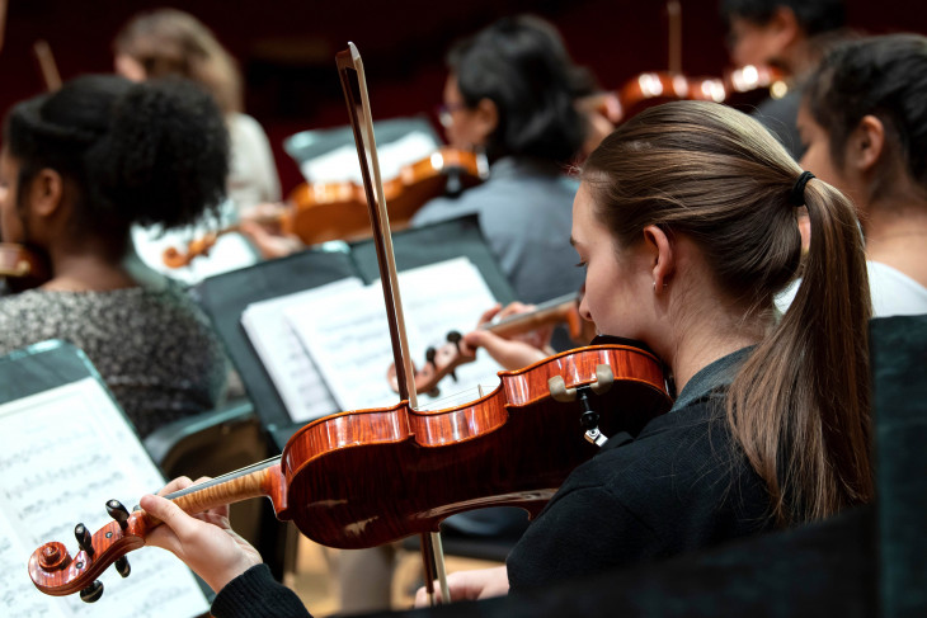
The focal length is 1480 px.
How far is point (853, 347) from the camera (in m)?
1.336
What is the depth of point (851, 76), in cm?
179.4
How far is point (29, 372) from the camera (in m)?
1.568
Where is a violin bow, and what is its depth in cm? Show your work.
Pixel: (385, 268)
Opposite edges: (351, 43), (446, 599)
Size in the image = sqrt((446 - 351)^2 + (599 - 43)^2) = 564 px
Physical size: about 53.1 cm
Depth = focal length * physical size / size in the image = 1480 * 53.1 / 564 = 139.3 cm
